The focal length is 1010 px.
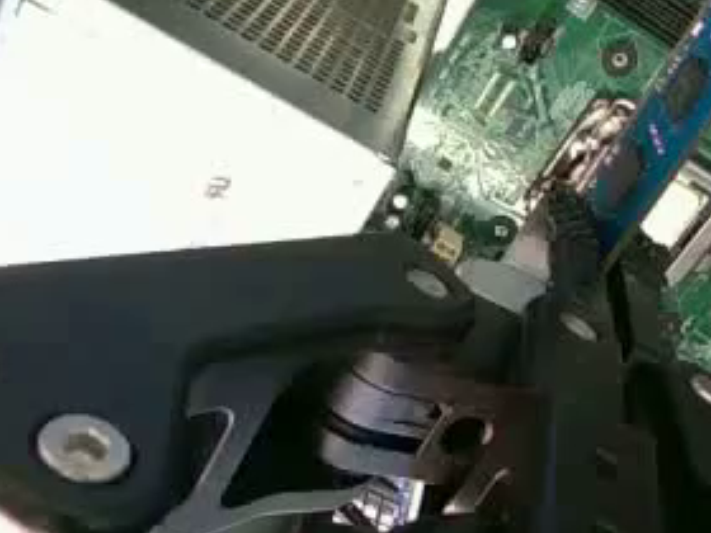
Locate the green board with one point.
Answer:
(516, 67)

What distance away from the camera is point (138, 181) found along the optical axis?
0.714 feet

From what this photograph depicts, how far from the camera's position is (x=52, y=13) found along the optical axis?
20.4cm

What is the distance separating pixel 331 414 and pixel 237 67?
0.371ft

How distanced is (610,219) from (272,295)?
77 millimetres

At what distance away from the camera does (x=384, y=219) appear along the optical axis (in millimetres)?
362

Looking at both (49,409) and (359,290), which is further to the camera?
(359,290)

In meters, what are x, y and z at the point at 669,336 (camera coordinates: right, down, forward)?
(0.043, 0.010, 0.136)

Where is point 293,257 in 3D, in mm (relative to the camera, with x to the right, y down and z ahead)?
(-6, -1, 109)

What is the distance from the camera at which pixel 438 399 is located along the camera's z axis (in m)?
0.110

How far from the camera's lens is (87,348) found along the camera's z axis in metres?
0.084

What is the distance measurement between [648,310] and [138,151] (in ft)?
0.382

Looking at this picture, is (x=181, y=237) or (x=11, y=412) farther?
(x=181, y=237)

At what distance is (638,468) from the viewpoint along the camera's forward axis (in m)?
0.091

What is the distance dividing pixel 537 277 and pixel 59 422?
0.083 metres

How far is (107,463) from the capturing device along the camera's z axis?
7.4cm

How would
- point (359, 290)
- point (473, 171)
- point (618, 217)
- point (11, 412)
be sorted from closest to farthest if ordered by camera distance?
point (11, 412) < point (359, 290) < point (618, 217) < point (473, 171)

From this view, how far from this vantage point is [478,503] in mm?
98
